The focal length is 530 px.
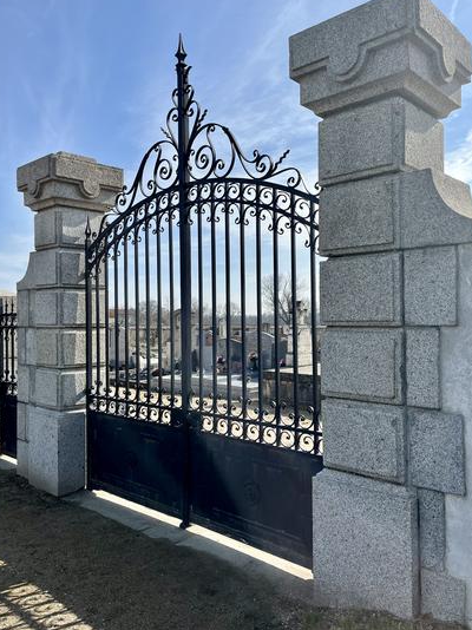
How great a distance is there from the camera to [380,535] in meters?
3.34

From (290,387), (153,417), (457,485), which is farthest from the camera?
(290,387)

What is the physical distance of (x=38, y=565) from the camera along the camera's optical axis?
4451 millimetres

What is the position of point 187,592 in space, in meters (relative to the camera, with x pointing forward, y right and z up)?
(3.94, -0.36, -2.05)

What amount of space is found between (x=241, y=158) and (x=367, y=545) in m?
3.20

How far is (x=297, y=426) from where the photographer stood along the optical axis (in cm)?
410

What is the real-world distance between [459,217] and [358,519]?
2.00 m

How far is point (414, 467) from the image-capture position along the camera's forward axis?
326 cm

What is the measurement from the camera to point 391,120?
3338 mm

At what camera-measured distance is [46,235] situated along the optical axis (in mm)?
6341

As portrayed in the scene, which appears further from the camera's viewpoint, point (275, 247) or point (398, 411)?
point (275, 247)

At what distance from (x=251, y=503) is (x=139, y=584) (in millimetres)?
1082

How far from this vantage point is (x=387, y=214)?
3.34 meters

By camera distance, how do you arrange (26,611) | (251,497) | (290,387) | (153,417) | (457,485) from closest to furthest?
(457,485)
(26,611)
(251,497)
(153,417)
(290,387)

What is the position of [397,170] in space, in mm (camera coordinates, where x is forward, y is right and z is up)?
(3326, 1016, 912)

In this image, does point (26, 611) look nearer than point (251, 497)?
Yes

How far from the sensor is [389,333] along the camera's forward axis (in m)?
3.34

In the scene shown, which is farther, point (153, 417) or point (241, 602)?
point (153, 417)

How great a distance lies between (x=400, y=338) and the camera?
330cm

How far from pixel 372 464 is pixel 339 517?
0.45 m

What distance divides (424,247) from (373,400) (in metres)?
1.02

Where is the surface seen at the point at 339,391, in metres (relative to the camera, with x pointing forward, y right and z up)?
(3.58, 0.70, -0.51)

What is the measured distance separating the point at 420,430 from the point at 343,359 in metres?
0.65
